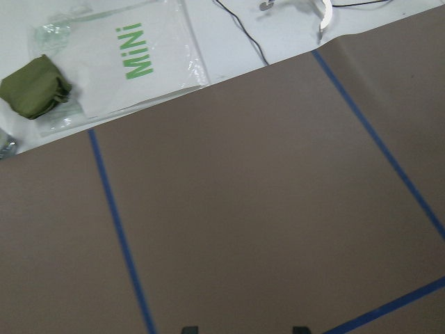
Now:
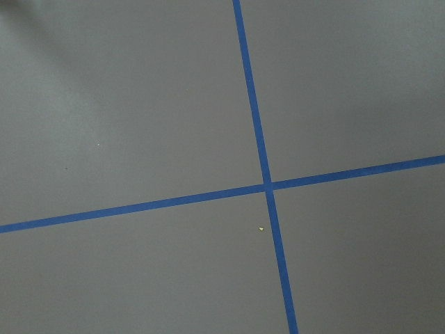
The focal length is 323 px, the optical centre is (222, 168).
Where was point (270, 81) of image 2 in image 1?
[152, 280]
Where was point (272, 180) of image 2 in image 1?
out of view
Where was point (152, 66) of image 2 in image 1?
[27, 285]
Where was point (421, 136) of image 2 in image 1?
[307, 312]
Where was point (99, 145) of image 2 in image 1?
out of view
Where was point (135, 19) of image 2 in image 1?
[7, 233]
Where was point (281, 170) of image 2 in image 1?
out of view
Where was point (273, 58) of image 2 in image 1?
[153, 253]
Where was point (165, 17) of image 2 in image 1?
[39, 226]
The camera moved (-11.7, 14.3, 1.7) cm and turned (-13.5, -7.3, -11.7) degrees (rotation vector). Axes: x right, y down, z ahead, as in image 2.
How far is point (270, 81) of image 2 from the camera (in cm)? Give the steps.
In image 1: (152, 280)
Lens distortion: small
Corrected for the turn = (152, 280) rotated by (13.5, 7.3, 11.7) degrees = (184, 188)
Parallax in y = 188 - 81 = 107 px
Pixels from centre = 188 - 168 = 20 px
Depth = (focal length × move down - pixels from centre × move ahead) / parallax = (323 × 14.3 - 20 × 1.7) / 107 = (4618.9 - 34) / 107 = 4584.9 / 107 = 42.8 cm
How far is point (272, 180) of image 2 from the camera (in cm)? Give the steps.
In image 1: out of view, so can't triangulate
Depth ≈ 40.9 cm
